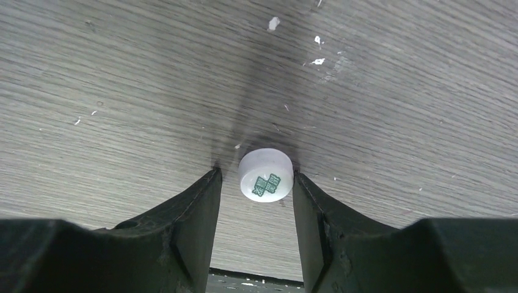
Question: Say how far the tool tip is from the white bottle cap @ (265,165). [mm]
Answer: 18mm

